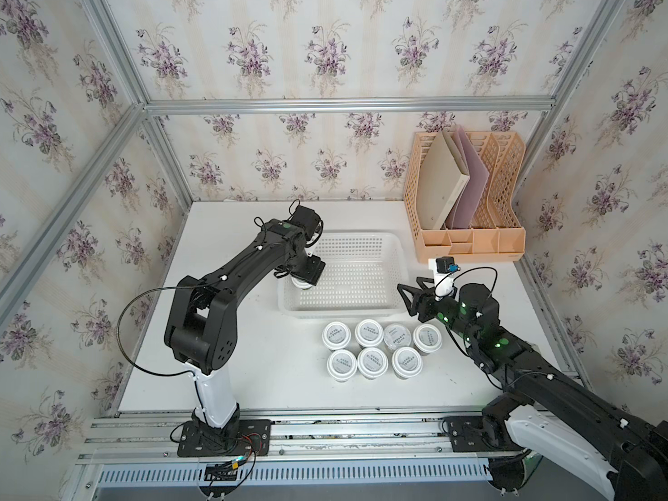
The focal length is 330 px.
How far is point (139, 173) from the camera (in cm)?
95.1
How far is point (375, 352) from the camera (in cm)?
80.5
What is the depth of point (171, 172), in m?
1.126
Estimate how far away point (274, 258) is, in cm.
60.9
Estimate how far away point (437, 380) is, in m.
0.830
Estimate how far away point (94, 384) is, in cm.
78.5
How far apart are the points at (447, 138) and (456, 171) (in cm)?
16.2
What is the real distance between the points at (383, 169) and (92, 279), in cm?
91.7
